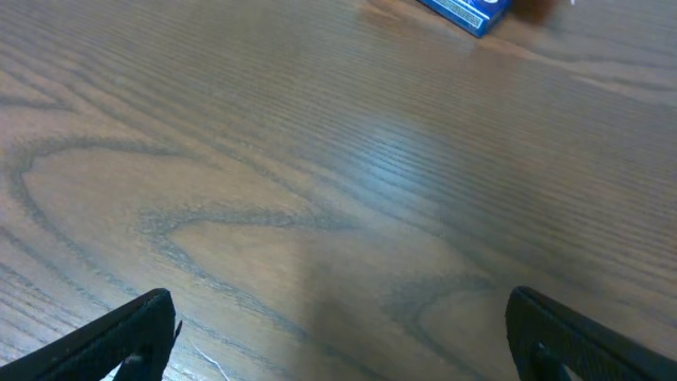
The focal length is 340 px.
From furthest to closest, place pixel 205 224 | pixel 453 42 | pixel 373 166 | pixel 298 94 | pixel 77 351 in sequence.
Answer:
1. pixel 453 42
2. pixel 298 94
3. pixel 373 166
4. pixel 205 224
5. pixel 77 351

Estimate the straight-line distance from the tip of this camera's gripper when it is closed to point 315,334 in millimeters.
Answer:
82

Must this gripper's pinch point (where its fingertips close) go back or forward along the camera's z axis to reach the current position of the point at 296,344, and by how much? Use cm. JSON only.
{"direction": "forward", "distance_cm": 7.0}

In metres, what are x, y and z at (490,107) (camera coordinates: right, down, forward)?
(0.108, -0.057, 0.239)

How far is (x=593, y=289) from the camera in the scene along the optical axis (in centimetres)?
18.6

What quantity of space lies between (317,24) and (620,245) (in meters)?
0.250

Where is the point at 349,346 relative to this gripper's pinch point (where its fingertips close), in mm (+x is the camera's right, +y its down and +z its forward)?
(7, 42, 71)

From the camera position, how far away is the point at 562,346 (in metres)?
0.069

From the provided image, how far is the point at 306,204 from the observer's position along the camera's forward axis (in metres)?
0.198

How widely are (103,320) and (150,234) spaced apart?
0.119 meters

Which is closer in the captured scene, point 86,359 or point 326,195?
point 86,359

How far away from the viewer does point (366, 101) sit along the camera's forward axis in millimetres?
234

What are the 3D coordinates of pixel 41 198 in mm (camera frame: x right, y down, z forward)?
(-163, 5, 189)

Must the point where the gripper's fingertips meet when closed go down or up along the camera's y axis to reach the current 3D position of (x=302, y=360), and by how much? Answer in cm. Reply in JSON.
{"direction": "down", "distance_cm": 4.6}

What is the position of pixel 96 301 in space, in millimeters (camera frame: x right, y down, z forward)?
(-118, 55, 168)

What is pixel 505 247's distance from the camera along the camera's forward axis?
0.637 feet

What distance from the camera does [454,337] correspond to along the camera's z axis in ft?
0.561

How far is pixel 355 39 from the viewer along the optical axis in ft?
0.853

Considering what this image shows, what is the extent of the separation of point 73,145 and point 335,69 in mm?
174

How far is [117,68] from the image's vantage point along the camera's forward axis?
0.764 feet

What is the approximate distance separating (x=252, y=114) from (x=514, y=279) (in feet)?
0.604

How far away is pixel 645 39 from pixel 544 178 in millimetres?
185

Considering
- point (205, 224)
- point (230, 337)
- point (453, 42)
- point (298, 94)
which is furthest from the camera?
point (453, 42)

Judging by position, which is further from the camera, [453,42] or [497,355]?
[453,42]

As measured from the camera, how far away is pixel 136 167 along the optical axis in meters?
0.201

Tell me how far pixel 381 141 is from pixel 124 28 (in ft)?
0.678
